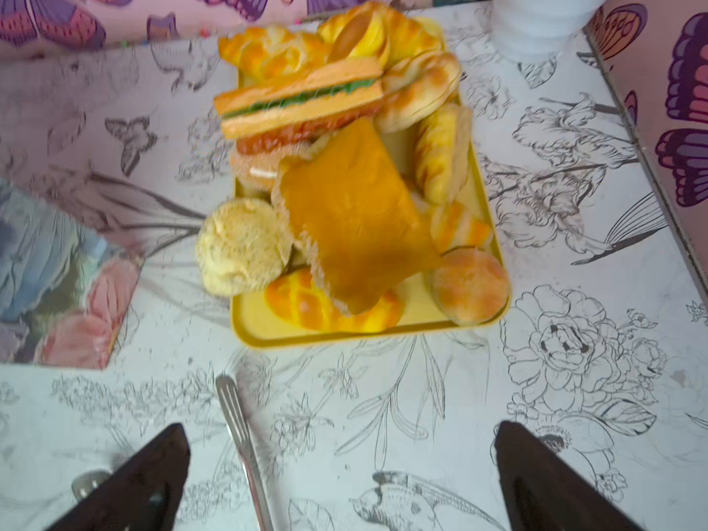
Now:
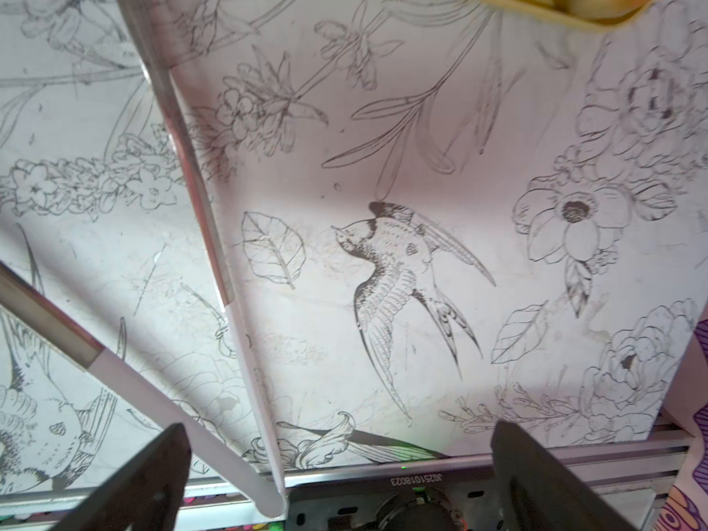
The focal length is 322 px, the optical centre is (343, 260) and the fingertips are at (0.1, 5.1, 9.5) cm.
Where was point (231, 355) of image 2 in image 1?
out of view
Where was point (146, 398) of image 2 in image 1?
out of view
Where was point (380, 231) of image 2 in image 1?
[386, 497]
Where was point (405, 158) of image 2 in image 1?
[389, 435]
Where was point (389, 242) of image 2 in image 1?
[396, 504]
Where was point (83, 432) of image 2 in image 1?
out of view
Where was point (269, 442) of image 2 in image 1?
out of view
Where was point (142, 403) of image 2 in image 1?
out of view
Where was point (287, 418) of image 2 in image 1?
out of view
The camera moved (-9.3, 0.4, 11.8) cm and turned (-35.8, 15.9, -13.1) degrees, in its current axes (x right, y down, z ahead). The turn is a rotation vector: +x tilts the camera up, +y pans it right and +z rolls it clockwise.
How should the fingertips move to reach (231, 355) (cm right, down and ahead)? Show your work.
Match in image 1: out of view, so can't triangulate
Depth by eye ≈ 20.1 cm
Right of the camera ≈ -7.0 cm
Down from the camera ≈ 5.6 cm
Offset = (right, down, depth) − fingertips = (-7.0, 5.6, 20.1) − (0.1, 5.1, 9.5) = (-7.1, 0.5, 10.6) cm
Between the fingers? no
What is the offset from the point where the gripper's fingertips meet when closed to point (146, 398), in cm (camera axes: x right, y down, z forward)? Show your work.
Match in image 1: out of view, so can't triangulate
Depth by eye ≈ 18.2 cm
Right of the camera ≈ -11.1 cm
Down from the camera ≈ 7.3 cm
Offset = (right, down, depth) − fingertips = (-11.1, 7.3, 18.2) − (0.1, 5.1, 9.5) = (-11.2, 2.2, 8.7) cm
Between the fingers? no
